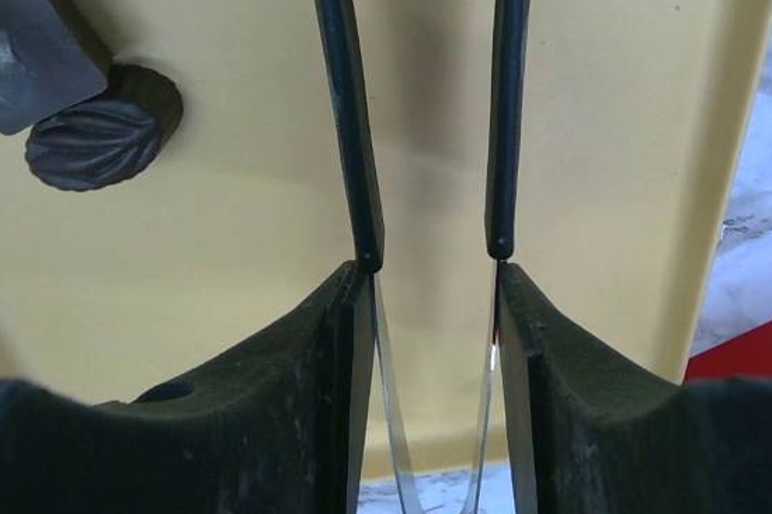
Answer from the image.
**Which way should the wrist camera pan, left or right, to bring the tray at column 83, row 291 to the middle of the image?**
left

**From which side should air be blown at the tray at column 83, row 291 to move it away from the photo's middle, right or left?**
right

